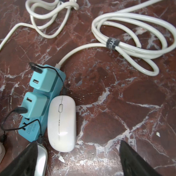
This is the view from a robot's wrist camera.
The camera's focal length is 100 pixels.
Input: Does a 4 centimeters opening suffice to grasp the white mouse at (62, 123) across its width? Format: JSON
Output: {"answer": false}
Input: Work out how far the white mouse at (62, 123) is from the camera's viewpoint. In cm, please. Format: JSON
Output: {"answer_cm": 19.5}
Input: From the teal charger at (34, 103), how far is the white mouse at (62, 123) in cm? Format: JSON
Output: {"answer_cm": 6.4}
Input: please estimate depth for the teal charger at (34, 103)
In cm, please. Format: JSON
Output: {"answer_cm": 17.4}
